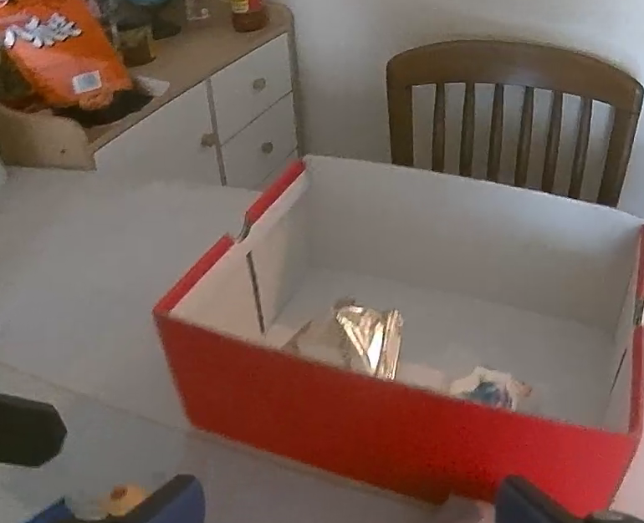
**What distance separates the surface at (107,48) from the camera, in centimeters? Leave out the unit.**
74.0

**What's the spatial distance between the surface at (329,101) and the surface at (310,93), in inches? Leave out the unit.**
1.8

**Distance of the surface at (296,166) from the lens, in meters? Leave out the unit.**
0.495

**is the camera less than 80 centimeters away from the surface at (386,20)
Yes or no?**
no

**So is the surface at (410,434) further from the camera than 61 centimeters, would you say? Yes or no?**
no

